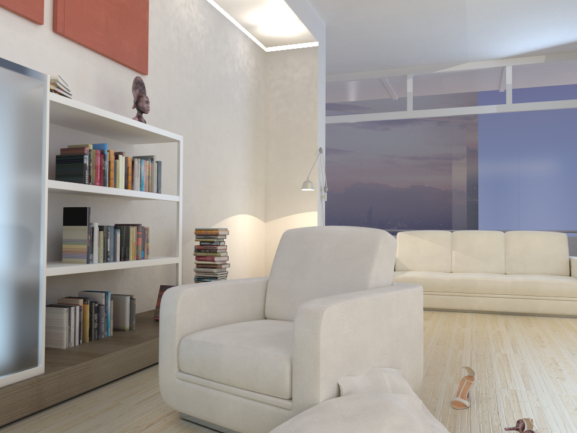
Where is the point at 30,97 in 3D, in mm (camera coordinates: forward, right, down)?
(2389, -1165, -534)

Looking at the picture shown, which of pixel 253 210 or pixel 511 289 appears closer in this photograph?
pixel 511 289

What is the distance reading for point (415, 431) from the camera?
5.88ft

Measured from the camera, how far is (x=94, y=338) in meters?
3.21

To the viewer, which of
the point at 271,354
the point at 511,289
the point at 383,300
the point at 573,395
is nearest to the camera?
the point at 271,354

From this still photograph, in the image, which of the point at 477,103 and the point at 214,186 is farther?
the point at 477,103

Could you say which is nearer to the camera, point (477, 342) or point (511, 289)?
point (477, 342)

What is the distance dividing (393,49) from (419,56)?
54cm

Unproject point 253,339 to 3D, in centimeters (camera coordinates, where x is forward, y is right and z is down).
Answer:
(215, -14, 50)

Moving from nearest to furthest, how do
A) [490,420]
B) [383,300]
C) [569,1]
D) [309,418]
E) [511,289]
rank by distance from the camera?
[309,418], [383,300], [490,420], [511,289], [569,1]

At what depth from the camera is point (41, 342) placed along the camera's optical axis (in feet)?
8.02

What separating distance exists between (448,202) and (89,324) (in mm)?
13147

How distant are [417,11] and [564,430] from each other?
5566 millimetres

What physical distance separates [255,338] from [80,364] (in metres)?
1.05

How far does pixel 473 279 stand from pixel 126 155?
3615 millimetres

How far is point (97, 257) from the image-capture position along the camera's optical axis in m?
3.26

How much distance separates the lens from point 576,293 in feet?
16.8

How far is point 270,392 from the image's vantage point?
6.47 ft

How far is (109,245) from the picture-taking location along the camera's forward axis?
333 centimetres

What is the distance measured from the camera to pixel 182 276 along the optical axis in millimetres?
4918

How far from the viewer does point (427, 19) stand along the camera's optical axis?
6.81 meters

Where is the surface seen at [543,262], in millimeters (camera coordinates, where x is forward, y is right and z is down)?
(5725, 2778, 505)

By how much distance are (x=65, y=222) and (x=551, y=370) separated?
10.1ft
